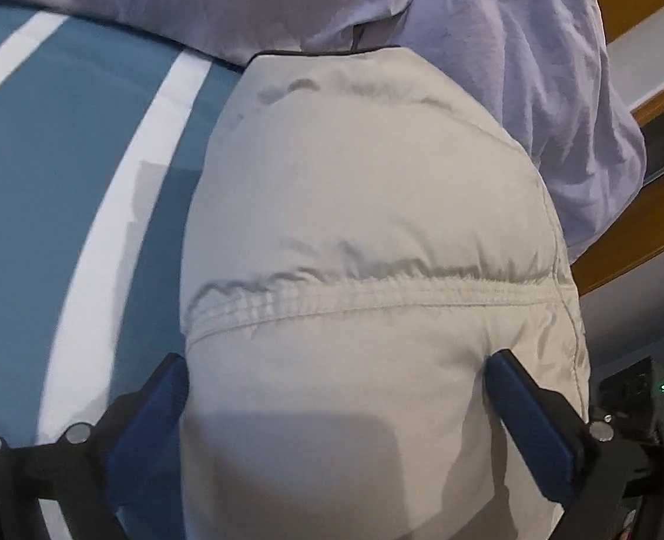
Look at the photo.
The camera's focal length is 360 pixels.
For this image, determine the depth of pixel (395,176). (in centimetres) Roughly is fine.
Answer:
11 centimetres
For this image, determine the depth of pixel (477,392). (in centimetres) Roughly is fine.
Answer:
11 centimetres
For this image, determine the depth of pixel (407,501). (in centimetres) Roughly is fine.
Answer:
9 centimetres
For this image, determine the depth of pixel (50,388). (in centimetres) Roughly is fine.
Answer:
10 centimetres
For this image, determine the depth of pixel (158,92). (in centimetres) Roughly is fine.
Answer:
21 centimetres
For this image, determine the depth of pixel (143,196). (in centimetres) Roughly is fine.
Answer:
17 centimetres
